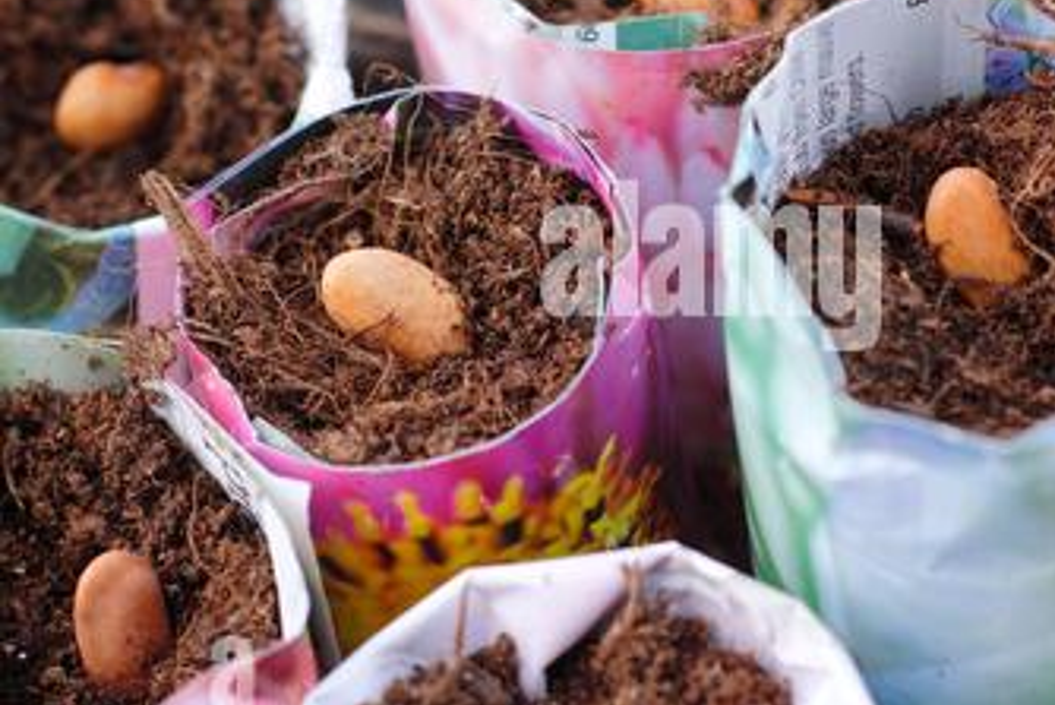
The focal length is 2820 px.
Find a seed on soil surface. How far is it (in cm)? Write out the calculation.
Position in the image: (396, 305)
Edges: (326, 270), (465, 343)
Apparent size = √((465 - 326)² + (343 - 270)²) = 157 px
True size ≈ 1.8 cm
Depth = focal length · true size / apparent size = 2820 · 1.8 / 157 = 32.3 cm
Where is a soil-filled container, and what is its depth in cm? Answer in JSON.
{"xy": [1037, 349], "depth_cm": 31.7}
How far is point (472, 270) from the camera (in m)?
0.344
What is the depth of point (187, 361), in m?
0.333
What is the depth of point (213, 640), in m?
0.319
